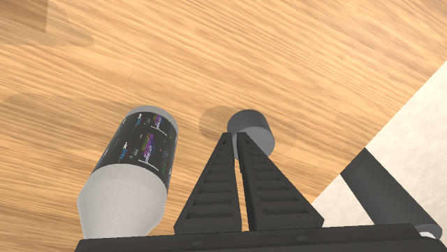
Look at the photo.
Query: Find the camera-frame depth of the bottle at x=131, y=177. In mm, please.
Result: Approximately 175 millimeters
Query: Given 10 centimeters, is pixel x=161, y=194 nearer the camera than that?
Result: No
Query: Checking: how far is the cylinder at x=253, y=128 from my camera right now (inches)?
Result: Approximately 9.7 inches
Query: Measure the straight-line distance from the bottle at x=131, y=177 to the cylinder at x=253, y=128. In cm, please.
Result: Approximately 12.9 centimeters
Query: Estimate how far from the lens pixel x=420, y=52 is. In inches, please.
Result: Approximately 10.1 inches
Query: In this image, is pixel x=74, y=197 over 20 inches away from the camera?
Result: No
